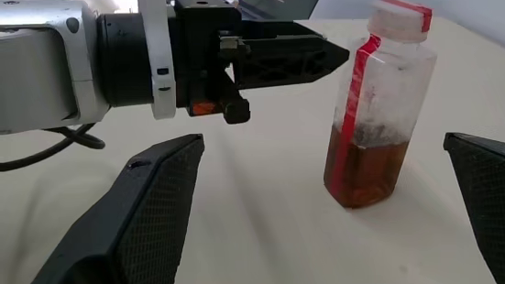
1. A curtain is raised over the photo from its bottom edge. Which of the drink or the red-and-white cap at (x=401, y=21) gets covered first?
The drink
2. Once the photo is flipped top to bottom, which side of the frame holds the drink, right or left?
Right
